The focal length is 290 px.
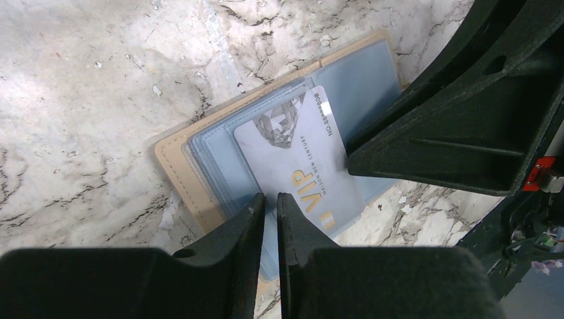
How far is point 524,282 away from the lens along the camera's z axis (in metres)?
0.36

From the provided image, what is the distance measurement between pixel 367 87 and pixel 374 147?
0.05 metres

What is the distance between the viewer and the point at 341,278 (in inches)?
1.24

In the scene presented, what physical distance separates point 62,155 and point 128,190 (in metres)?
0.03

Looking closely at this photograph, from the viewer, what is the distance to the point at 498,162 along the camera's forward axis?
0.14 m

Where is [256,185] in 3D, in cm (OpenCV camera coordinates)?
(-1.5, 1.1, 14.9)

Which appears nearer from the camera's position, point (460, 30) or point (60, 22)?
point (60, 22)

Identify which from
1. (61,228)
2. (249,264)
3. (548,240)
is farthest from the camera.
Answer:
(548,240)

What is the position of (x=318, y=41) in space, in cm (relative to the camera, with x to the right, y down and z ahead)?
(2.0, -7.1, 16.7)

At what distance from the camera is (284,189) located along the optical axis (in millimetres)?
156

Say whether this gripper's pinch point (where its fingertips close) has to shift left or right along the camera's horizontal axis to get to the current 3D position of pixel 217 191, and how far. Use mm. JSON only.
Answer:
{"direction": "left", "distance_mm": 26}

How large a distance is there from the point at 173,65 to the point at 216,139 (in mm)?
39

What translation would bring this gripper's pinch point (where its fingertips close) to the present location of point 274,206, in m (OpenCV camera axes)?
(0.002, 0.005, 0.007)

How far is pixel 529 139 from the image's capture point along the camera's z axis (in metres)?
0.13

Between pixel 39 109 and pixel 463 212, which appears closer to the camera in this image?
pixel 39 109

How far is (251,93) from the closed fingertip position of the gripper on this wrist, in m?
0.06

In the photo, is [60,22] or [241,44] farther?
[241,44]

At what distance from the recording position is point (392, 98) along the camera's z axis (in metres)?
0.18

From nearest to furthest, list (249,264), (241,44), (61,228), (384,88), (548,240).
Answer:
(249,264)
(61,228)
(241,44)
(384,88)
(548,240)

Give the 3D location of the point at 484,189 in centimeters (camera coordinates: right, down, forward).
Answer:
(10.1, 1.3, 14.5)

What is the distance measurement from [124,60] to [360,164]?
124 mm

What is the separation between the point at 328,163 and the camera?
0.550 feet

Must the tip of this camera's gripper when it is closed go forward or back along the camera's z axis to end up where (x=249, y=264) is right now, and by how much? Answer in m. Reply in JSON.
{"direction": "back", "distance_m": 0.057}

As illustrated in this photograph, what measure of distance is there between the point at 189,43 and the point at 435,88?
0.12 metres

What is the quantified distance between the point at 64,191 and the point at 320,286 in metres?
0.13

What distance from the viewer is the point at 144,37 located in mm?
124

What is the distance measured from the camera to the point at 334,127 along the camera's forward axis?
16.7 cm
